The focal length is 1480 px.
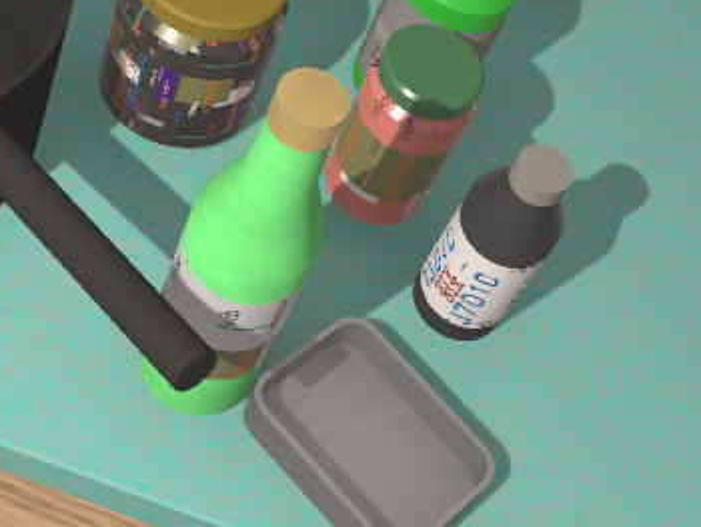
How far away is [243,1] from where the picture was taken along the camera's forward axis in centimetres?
77.3

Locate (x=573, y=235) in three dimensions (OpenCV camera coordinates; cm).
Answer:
(13.5, -1.7, 89.7)

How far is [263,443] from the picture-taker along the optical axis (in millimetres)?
768

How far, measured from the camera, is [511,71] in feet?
3.127

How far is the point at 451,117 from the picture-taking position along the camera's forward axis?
0.775 m

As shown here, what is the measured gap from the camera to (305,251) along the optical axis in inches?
25.94

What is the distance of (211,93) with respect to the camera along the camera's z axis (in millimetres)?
803

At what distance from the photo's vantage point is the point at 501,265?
768 mm

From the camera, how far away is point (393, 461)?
0.782m

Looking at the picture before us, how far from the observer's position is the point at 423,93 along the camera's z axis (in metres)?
0.765
